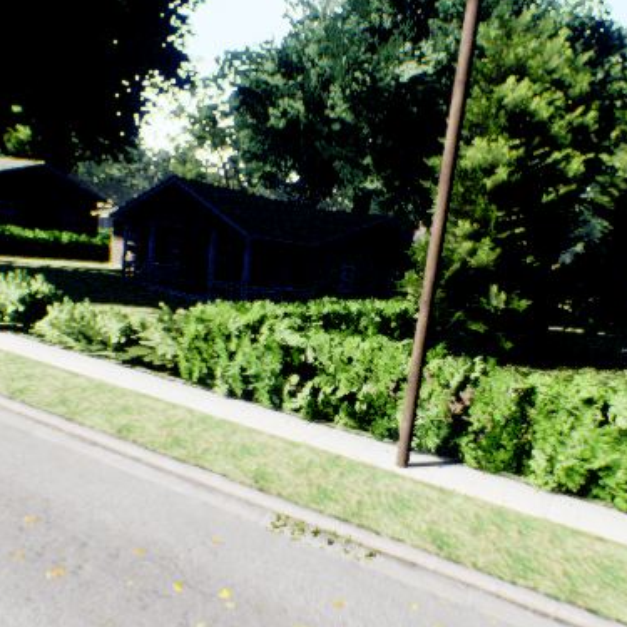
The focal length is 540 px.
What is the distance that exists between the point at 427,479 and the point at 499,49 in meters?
16.6

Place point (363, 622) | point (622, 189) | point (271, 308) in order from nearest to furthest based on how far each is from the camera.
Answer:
point (363, 622), point (271, 308), point (622, 189)

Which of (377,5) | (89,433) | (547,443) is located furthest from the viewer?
(377,5)

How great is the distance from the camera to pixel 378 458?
339 inches

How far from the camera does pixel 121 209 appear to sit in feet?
102

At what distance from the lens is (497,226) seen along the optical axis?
2025 centimetres

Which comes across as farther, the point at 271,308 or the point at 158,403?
the point at 271,308

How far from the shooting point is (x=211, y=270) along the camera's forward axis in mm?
27174

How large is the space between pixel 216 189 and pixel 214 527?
81.0 ft

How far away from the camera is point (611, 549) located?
6244mm

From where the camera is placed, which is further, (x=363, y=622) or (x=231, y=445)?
(x=231, y=445)

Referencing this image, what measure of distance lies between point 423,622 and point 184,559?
100 inches

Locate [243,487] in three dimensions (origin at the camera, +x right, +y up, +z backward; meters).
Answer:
(-0.91, -2.36, -7.13)

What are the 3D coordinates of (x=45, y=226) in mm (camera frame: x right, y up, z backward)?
(-20338, 6395, -44898)

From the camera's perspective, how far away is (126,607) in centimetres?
476

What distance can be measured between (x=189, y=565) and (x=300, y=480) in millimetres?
2316

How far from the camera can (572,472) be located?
7638 millimetres

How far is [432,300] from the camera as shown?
8033mm

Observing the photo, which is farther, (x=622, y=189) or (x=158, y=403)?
(x=622, y=189)

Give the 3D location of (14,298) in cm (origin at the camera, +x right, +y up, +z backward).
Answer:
(-789, 29, -1545)

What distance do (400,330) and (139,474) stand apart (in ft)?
46.5

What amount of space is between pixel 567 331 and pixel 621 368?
50.8 feet

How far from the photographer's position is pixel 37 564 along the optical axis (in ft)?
17.4
